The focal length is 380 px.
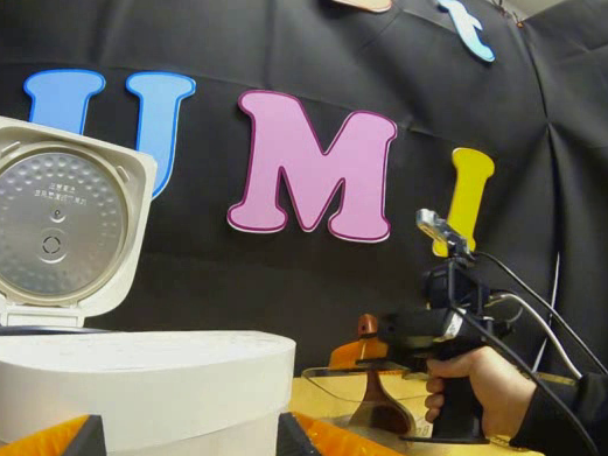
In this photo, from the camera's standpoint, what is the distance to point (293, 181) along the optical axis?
69.5cm

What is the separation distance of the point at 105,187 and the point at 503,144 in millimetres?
875

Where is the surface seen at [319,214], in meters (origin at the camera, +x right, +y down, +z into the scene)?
(0.030, -0.030, 0.719)

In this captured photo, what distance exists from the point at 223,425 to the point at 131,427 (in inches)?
2.35

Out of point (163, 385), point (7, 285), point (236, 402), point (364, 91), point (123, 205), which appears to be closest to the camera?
point (163, 385)

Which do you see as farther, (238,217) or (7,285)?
(238,217)

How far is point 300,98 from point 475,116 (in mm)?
438

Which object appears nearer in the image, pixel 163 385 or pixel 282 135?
pixel 163 385

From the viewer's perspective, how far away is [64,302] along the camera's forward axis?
36.3cm

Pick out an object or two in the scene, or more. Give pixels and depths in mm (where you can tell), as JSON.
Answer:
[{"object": "rice cooker", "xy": [132, 429], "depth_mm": 131}, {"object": "clear container", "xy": [342, 388]}]

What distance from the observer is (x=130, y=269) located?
0.431 meters

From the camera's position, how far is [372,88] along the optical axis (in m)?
0.765

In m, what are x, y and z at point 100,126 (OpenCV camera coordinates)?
(-0.344, -0.214, 0.567)

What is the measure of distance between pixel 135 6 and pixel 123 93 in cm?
24.5

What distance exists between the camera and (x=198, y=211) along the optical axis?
64.3 cm

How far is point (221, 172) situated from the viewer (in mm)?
653

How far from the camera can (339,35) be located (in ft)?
2.469

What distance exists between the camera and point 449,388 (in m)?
0.314
